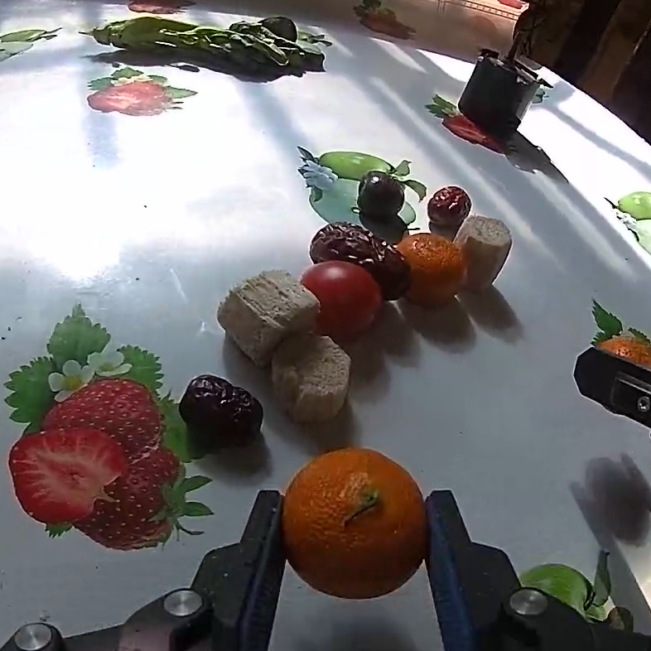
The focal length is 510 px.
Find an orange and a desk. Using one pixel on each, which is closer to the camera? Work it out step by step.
Orange: at (353, 523), depth: about 10.1 cm
Desk: at (43, 202), depth: about 20.2 cm
Comparison: 10.1 < 20.2
Closer: orange
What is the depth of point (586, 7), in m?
1.052
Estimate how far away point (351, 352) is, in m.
0.201
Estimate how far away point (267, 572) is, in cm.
9.2
